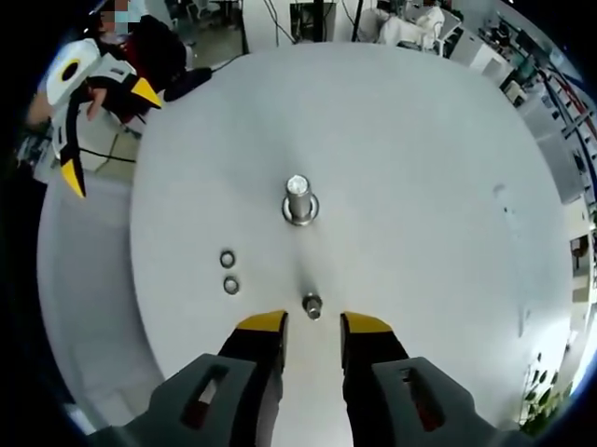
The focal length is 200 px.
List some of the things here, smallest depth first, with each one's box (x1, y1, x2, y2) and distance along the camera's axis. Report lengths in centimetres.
large metal bolt: [283, 175, 319, 226], 16.2 cm
large metal ring: [283, 195, 319, 226], 19.0 cm
small metal bolt: [223, 276, 240, 295], 19.1 cm
small metal nut: [220, 250, 236, 269], 19.8 cm

